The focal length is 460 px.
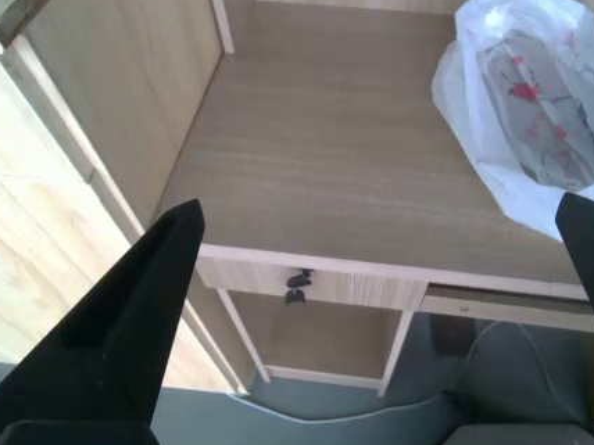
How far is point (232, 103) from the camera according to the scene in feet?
1.99

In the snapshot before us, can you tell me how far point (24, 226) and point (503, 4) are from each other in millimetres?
584

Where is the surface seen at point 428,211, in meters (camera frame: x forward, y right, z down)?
(0.492, 0.141, -0.012)

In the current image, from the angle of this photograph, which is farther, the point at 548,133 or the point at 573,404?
the point at 573,404

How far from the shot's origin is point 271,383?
1.06 meters

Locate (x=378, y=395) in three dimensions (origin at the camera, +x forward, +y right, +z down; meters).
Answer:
(1.013, 0.180, 0.384)

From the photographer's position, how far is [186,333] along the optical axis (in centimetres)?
68.9

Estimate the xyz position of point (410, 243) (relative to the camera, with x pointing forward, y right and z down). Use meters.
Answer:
(0.469, 0.116, 0.022)

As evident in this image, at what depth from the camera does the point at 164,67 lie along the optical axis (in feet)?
1.64

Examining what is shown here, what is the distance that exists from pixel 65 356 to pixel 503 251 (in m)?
0.45

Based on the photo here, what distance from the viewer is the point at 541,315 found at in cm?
53.3

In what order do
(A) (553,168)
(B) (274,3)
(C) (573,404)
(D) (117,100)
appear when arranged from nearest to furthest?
(D) (117,100) < (A) (553,168) < (B) (274,3) < (C) (573,404)

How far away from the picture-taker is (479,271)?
17.54 inches

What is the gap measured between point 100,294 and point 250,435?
1.01 m

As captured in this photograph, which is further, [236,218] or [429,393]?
[429,393]

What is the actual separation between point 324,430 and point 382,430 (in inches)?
4.93

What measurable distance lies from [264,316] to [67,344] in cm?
87.7

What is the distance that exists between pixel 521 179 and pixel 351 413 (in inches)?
30.28

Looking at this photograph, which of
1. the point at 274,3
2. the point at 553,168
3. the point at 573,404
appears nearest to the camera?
the point at 553,168

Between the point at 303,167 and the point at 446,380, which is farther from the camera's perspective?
the point at 446,380

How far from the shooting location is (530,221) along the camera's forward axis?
0.41 metres

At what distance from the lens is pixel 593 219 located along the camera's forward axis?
0.11 m

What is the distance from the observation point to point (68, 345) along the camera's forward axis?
3.38 inches
